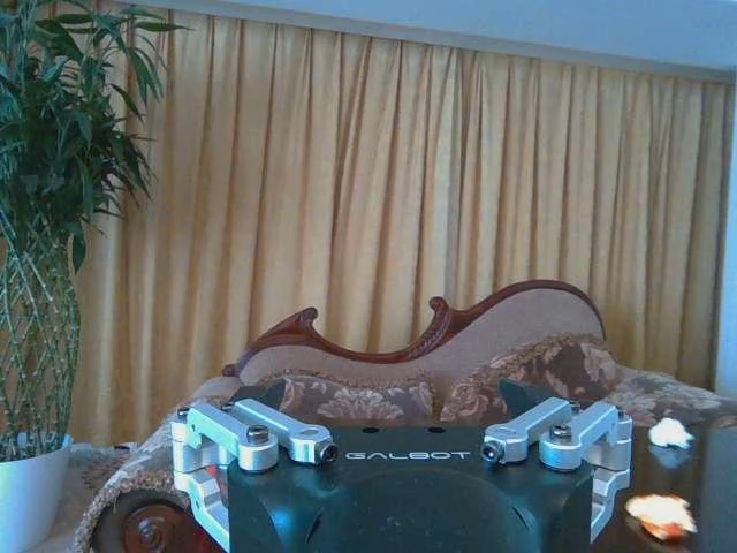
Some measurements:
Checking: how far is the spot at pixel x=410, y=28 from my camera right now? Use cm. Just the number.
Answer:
236.0
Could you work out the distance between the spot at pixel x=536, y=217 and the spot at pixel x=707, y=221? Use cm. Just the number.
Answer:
111.4
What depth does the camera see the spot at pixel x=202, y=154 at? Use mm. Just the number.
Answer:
2379
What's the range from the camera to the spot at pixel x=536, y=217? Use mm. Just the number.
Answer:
2665
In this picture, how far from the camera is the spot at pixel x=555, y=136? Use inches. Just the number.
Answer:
104.8
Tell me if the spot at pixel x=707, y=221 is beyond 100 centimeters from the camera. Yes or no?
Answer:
Yes
